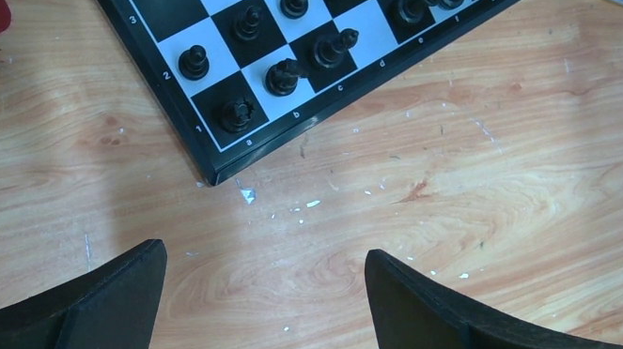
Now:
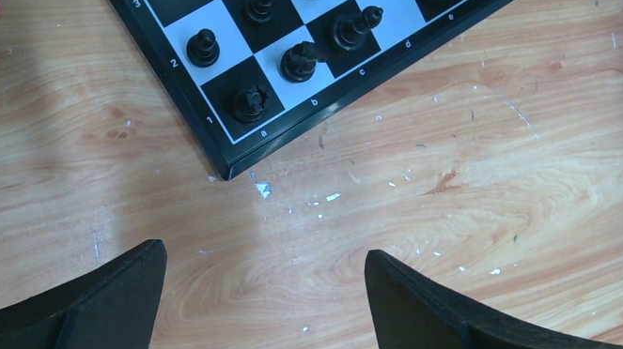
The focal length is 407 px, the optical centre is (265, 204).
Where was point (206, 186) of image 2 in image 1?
[194, 191]
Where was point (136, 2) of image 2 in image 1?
[132, 18]
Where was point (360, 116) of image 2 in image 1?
[338, 129]
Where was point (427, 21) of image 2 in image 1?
[399, 43]
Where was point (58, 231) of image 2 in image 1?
[51, 232]
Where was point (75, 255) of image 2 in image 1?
[67, 256]
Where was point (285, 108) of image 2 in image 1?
[269, 119]
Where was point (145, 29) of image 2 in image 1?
[140, 44]
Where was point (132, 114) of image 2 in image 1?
[125, 123]
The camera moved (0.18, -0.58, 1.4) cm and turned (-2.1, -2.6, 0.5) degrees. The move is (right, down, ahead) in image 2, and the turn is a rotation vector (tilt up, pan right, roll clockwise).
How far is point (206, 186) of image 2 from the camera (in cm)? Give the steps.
In image 1: (194, 191)
Lens distortion: small
Without the rotation = (194, 191) rotated by (2.1, 2.6, -0.5) degrees = (213, 177)
Shift in y = 177 - 186 = -9 px, too small to triangulate
Estimated depth ≈ 21.9 cm
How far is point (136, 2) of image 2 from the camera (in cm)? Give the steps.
In image 1: (132, 18)
Lens distortion: small
Without the rotation = (132, 18) rotated by (2.1, 2.6, -0.5) degrees = (148, 3)
Shift in x = 148 - 136 = 12 px
Pixels from centre = 148 - 265 = -117 px
Depth = (focal length · move right - pixels from centre · move ahead) / shift = (407 · 0.18 - (-117) · 1.4) / 12 = (73.26 - (-163.8)) / 12 = 237.06 / 12 = 19.8 cm
